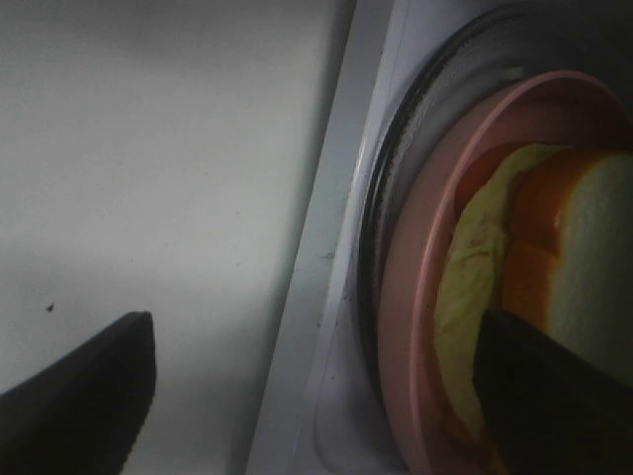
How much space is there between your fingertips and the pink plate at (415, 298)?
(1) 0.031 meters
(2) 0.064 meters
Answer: 2
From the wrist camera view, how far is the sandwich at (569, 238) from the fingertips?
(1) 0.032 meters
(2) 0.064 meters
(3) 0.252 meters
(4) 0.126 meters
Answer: 4
